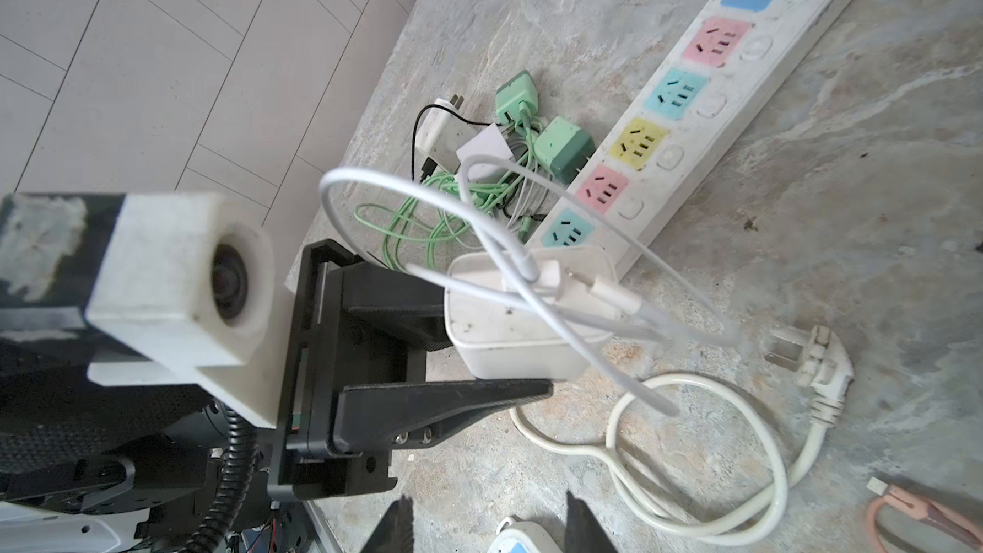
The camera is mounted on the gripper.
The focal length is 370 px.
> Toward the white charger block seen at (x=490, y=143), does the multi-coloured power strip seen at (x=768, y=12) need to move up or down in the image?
Down
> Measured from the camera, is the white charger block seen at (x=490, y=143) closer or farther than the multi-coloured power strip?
Farther
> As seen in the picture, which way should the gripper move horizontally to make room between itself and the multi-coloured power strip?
Left
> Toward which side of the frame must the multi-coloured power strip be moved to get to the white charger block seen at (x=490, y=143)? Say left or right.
Left
